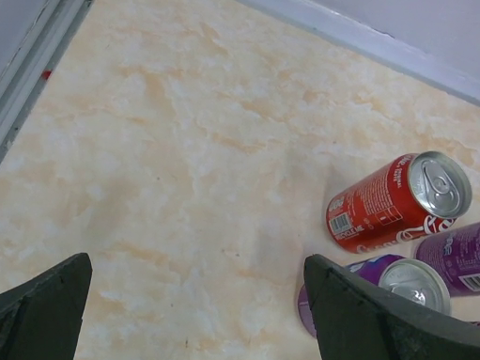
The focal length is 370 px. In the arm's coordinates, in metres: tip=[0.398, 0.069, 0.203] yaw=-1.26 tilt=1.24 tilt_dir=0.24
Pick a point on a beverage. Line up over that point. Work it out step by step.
Beverage: at (417, 195)
Where the gripper would land: (161, 312)
Error right in the image: about 0.175 m
Error up in the image: about 0.073 m
Image right, in the arm's axes = (cos(yaw), sin(yaw)) = (cos(-1.26), sin(-1.26)) = (0.306, -0.952)
Image up, in the arm's axes = (-sin(yaw), cos(yaw)) = (0.952, 0.306)
Move = error right * image right + error up * image up = 0.175 * (0.306, -0.952) + 0.073 * (0.952, 0.306) = (0.123, -0.144) m
Goal = tip + move = (0.398, 0.069) + (0.123, -0.144) = (0.521, -0.075) m
Distance to move = sqrt(0.123^2 + (-0.144)^2) = 0.189 m
Lined up before the move (within 0.02 m)? 0.189 >= 0.02, so no
